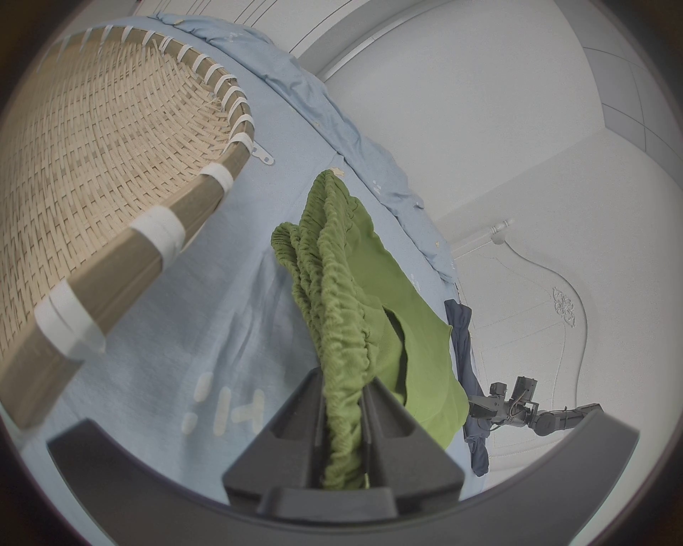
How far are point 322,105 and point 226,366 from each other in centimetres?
57.9

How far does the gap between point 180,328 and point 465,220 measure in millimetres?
1808

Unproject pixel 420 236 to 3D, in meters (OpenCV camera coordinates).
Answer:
(0.279, -0.129, 0.614)

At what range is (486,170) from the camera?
120.8 cm

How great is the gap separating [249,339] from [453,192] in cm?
186.6

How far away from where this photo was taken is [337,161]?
37.8 centimetres

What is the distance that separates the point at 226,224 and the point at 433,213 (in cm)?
185.3

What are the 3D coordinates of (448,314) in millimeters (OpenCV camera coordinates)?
(370, 141, 574)

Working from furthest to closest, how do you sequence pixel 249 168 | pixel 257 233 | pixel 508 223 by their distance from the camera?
pixel 508 223, pixel 249 168, pixel 257 233

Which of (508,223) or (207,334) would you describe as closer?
(207,334)

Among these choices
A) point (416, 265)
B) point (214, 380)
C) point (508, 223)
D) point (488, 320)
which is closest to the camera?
point (214, 380)

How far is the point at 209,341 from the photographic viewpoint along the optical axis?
84mm

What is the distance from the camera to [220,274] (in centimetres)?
10.6

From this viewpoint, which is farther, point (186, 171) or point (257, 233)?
point (257, 233)

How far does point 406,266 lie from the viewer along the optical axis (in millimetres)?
421

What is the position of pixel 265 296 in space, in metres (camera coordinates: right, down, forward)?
(-0.054, 0.016, 0.126)

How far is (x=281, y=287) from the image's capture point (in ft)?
0.459

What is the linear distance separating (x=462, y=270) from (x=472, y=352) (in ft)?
1.809

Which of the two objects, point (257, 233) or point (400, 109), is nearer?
point (257, 233)

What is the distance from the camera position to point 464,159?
1196 millimetres

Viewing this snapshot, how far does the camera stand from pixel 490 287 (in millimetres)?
915

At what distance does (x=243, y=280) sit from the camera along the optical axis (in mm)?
117

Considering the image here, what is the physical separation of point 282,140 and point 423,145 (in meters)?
1.429
